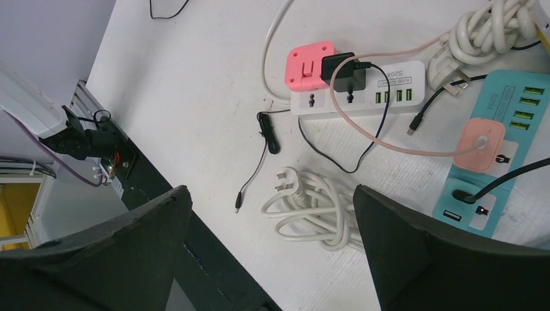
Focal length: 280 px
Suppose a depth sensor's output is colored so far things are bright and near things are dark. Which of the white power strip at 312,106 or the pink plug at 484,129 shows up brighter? the white power strip
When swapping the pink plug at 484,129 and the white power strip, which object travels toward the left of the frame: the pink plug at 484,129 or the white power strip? the pink plug
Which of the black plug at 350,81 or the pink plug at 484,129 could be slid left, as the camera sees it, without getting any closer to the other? the black plug
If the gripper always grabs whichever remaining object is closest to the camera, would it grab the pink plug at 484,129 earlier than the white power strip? yes
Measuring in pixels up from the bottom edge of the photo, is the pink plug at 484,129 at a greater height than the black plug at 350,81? no
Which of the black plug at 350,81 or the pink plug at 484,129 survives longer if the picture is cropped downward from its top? the pink plug
